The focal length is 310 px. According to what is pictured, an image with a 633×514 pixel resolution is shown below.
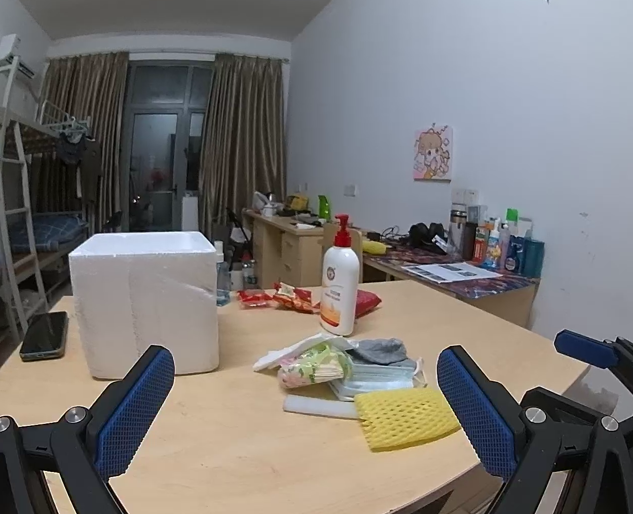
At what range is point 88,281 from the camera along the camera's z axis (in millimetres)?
274

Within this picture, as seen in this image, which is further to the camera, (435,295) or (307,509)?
(435,295)

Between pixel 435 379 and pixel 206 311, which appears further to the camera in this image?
pixel 435 379

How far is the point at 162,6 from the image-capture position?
232.5 cm

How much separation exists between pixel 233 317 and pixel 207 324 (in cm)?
20.5

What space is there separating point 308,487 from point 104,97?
4.139m

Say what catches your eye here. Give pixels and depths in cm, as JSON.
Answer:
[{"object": "foam box", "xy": [146, 303], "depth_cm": 31.2}, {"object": "table", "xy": [212, 450], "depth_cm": 23.7}]

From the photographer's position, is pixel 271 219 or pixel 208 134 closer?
pixel 271 219

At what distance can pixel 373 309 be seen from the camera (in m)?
0.651

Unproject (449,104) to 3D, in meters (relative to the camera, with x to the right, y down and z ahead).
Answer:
(0.718, -0.813, 1.416)

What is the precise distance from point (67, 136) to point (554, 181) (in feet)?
11.212

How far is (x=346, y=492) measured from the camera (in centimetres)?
20.2

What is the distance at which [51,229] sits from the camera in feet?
7.557

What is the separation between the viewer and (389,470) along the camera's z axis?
228 millimetres

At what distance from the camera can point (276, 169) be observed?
3819 mm

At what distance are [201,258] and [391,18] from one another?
232.6 centimetres

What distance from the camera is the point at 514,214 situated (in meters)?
1.127

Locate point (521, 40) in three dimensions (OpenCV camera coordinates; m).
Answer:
(0.939, -0.975, 0.921)
